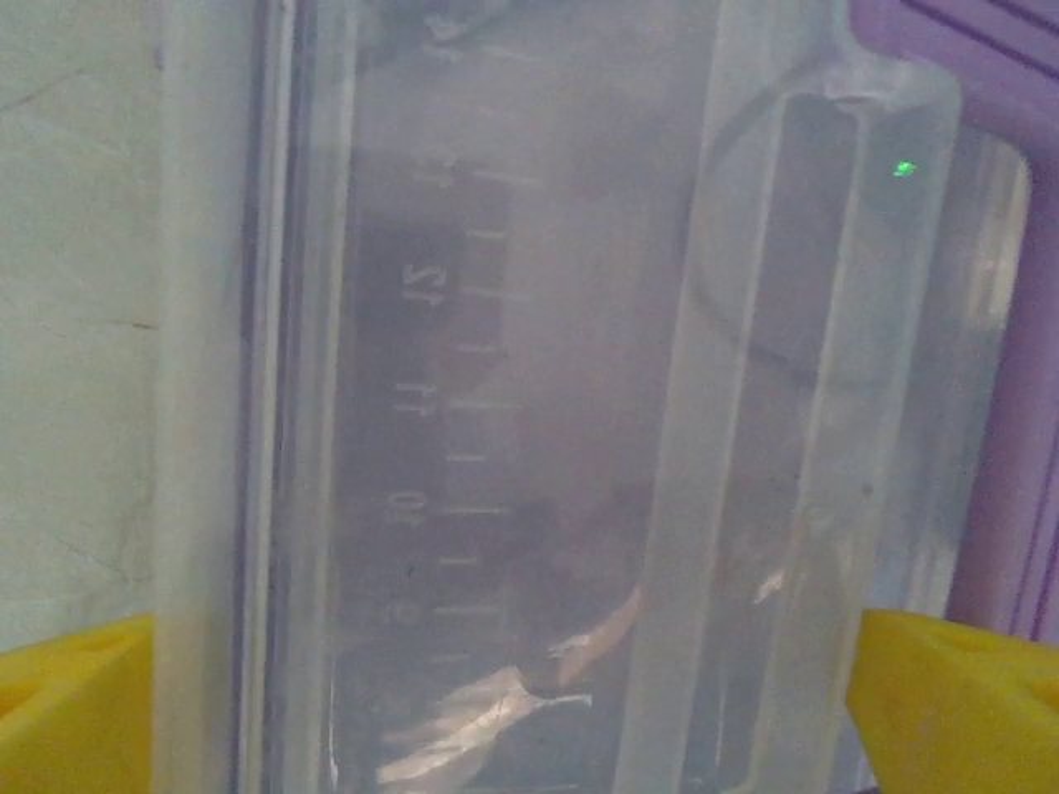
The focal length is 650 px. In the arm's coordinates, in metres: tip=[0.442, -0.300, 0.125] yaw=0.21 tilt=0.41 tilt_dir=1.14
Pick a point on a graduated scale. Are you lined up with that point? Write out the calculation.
Graduated scale: pixel (455, 397)
Spot straight below the gripper: (440, 489)
Gap right in the picture ≈ 0.005 m
Gap up in the picture ≈ 0.024 m
Picture right, in the arm's axes = (cos(yaw), sin(yaw)) = (cos(0.21), sin(0.21)) = (0.978, 0.208)
Picture up, in the arm's axes = (-sin(yaw), cos(yaw)) = (-0.208, 0.978)
Move = gap right · picture right + gap up · picture up = 0.005 · (0.978, 0.208) + 0.024 · (-0.208, 0.978) = (0.000, 0.025) m
Target = tip + move = (0.442, -0.300) + (0.000, 0.025) = (0.442, -0.275) m
Length of the move = √(0.000² + 0.025²) = 0.025 m
Lined up (within 0.02 m)? 0.025 ≥ 0.02, so no
